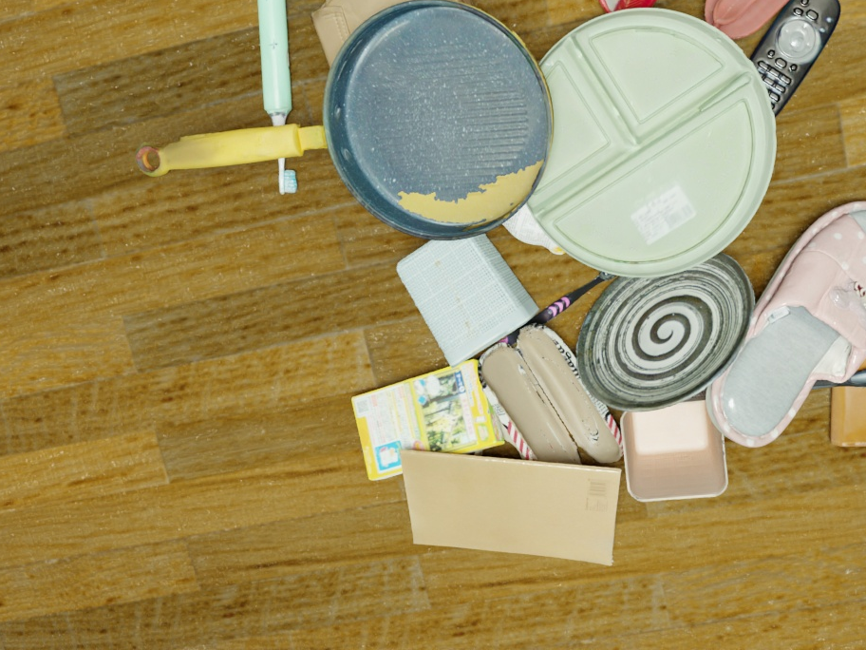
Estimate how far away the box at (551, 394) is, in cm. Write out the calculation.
Edges: (524, 326), (609, 463)
True size across the view ≈ 15.7 cm
Apparent size = √((609 - 524)² + (463 - 326)²) = 161 px
Focal length ≈ 870 px
Distance = focal length × true size / apparent size = 870 × 15.7 / 161 = 84.8 cm
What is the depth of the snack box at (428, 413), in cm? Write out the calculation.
Edges: (359, 439), (488, 401)
True size across the view ≈ 13.4 cm
Apparent size = √((488 - 359)² + (439 - 401)²) = 134 px
Distance = focal length × true size / apparent size = 870 × 13.4 / 134 = 87.0 cm
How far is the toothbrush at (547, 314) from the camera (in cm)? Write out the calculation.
Edges: (503, 344), (606, 273)
True size across the view ≈ 12.4 cm
Apparent size = √((606 - 503)² + (344 - 273)²) = 125 px
Distance = focal length × true size / apparent size = 870 × 12.4 / 125 = 86.3 cm
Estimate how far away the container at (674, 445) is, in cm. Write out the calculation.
Edges: (624, 450), (725, 450)
True size across the view ≈ 9.6 cm
Apparent size = 725 - 624 = 101 px
Distance = focal length × true size / apparent size = 870 × 9.6 / 101 = 82.7 cm
